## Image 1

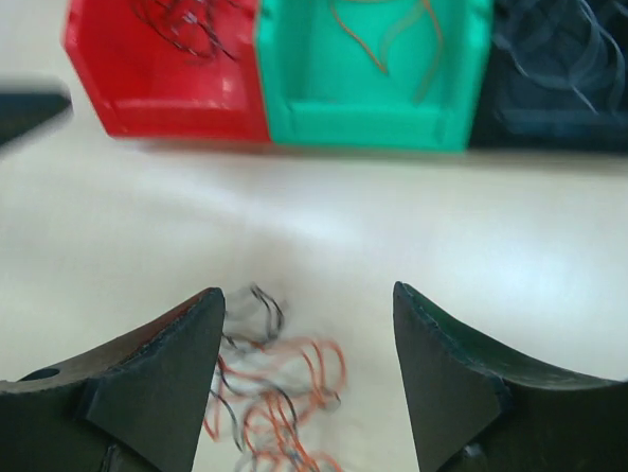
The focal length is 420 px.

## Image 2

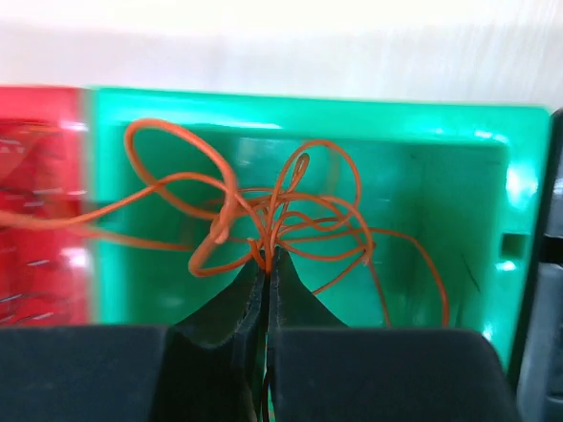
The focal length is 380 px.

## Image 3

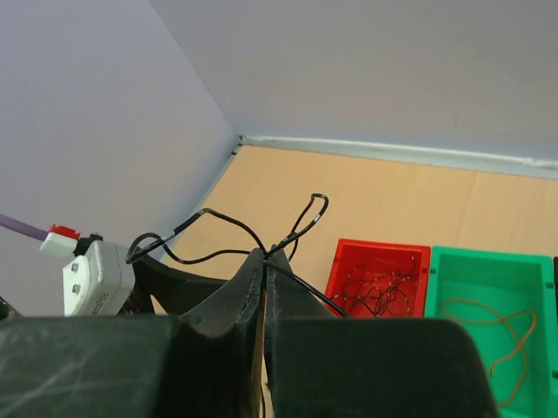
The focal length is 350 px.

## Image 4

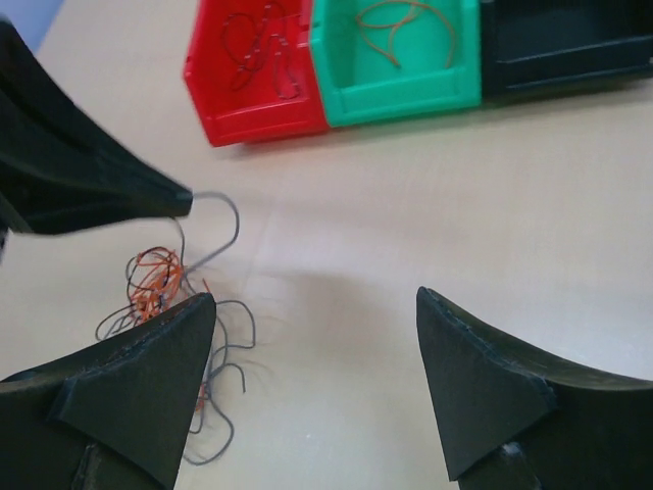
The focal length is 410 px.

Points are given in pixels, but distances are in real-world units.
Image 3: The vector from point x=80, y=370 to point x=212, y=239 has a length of 0.664 meters.
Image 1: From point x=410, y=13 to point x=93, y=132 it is 0.253 meters.
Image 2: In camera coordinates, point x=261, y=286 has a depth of 0.102 meters.
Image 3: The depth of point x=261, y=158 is 0.774 meters.
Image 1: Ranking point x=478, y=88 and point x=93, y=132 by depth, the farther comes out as point x=93, y=132.
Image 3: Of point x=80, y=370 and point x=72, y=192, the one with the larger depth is point x=72, y=192.
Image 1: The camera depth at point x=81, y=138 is 0.328 meters.
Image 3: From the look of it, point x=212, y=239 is 0.684 meters from the camera.
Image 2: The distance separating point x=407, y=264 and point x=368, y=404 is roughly 0.154 meters.
